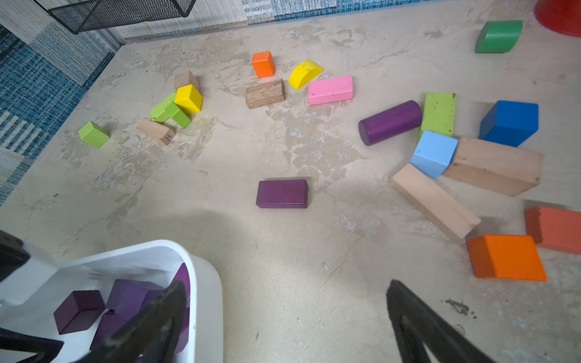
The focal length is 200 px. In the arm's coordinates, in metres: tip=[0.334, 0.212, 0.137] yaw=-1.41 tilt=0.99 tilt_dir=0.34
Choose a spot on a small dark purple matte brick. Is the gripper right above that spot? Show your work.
Small dark purple matte brick: pixel (81, 308)
Going straight down, the gripper lands at: (321, 299)
Error right in the picture ~ -0.266 m
Error up in the picture ~ -0.013 m
Picture right, in the arm's axes = (cos(yaw), sin(yaw)) = (cos(-1.41), sin(-1.41)) = (0.160, -0.987)
Picture up, in the arm's axes = (-sin(yaw), cos(yaw)) = (0.987, 0.160)
Move = error right * picture right + error up * picture up = -0.266 * (0.160, -0.987) + (-0.013) * (0.987, 0.160) = (-0.055, 0.260) m
Goal = tip + move = (0.334, 0.212) + (-0.055, 0.260) = (0.279, 0.472) m
Length of the move = sqrt((-0.055)**2 + 0.260**2) = 0.266 m
Lined up (within 0.02 m)? 0.266 >= 0.02, so no
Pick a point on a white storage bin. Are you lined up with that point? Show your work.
White storage bin: pixel (150, 261)
Going straight down, the gripper lands at: (321, 299)
Error right in the picture ~ -0.181 m
Error up in the picture ~ 0.031 m
Picture right, in the arm's axes = (cos(yaw), sin(yaw)) = (cos(-1.41), sin(-1.41)) = (0.160, -0.987)
Picture up, in the arm's axes = (-sin(yaw), cos(yaw)) = (0.987, 0.160)
Move = error right * picture right + error up * picture up = -0.181 * (0.160, -0.987) + 0.031 * (0.987, 0.160) = (0.002, 0.184) m
Goal = tip + move = (0.334, 0.212) + (0.002, 0.184) = (0.336, 0.396) m
Length of the move = sqrt(0.002**2 + 0.184**2) = 0.184 m
Lined up (within 0.02 m)? 0.184 >= 0.02, so no
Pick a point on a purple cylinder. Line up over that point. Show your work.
Purple cylinder: pixel (400, 119)
Going straight down, the gripper lands at: (321, 299)
Error right in the picture ~ 0.102 m
Error up in the picture ~ 0.162 m
Picture right, in the arm's axes = (cos(yaw), sin(yaw)) = (cos(-1.41), sin(-1.41)) = (0.160, -0.987)
Picture up, in the arm's axes = (-sin(yaw), cos(yaw)) = (0.987, 0.160)
Move = error right * picture right + error up * picture up = 0.102 * (0.160, -0.987) + 0.162 * (0.987, 0.160) = (0.176, -0.075) m
Goal = tip + move = (0.334, 0.212) + (0.176, -0.075) = (0.510, 0.137) m
Length of the move = sqrt(0.176**2 + (-0.075)**2) = 0.191 m
Already lined up (within 0.02 m)? 0.191 >= 0.02, so no
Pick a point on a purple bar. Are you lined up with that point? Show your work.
Purple bar: pixel (279, 193)
Going straight down, the gripper lands at: (321, 299)
Error right in the picture ~ -0.039 m
Error up in the picture ~ 0.101 m
Picture right, in the arm's axes = (cos(yaw), sin(yaw)) = (cos(-1.41), sin(-1.41)) = (0.160, -0.987)
Picture up, in the arm's axes = (-sin(yaw), cos(yaw)) = (0.987, 0.160)
Move = error right * picture right + error up * picture up = -0.039 * (0.160, -0.987) + 0.101 * (0.987, 0.160) = (0.093, 0.055) m
Goal = tip + move = (0.334, 0.212) + (0.093, 0.055) = (0.427, 0.267) m
Length of the move = sqrt(0.093**2 + 0.055**2) = 0.108 m
Lined up (within 0.02 m)? 0.108 >= 0.02, so no
